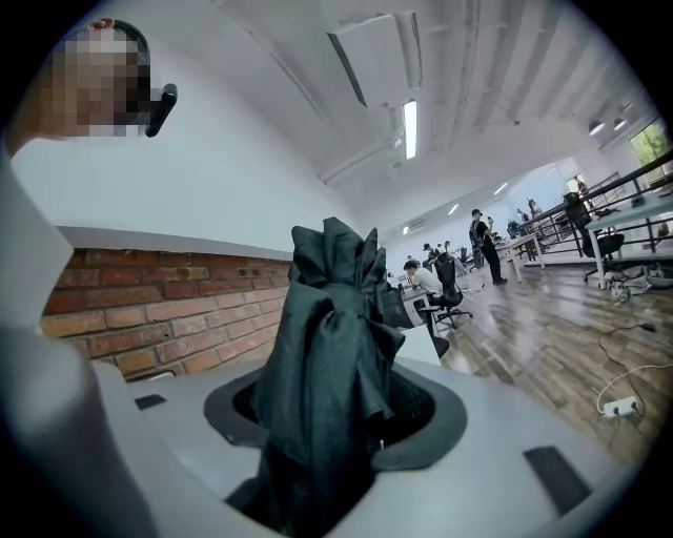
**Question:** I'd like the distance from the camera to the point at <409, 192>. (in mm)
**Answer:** I'd estimate 2939 millimetres.

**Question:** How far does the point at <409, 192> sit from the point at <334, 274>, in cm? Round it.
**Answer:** I'd say 362 centimetres.

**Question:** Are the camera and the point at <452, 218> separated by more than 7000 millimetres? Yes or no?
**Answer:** no

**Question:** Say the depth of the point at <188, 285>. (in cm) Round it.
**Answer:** Somewhere near 41 centimetres.

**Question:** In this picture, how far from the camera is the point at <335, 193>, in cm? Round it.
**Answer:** It's 258 centimetres away.

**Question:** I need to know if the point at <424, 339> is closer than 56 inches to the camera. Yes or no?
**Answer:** yes

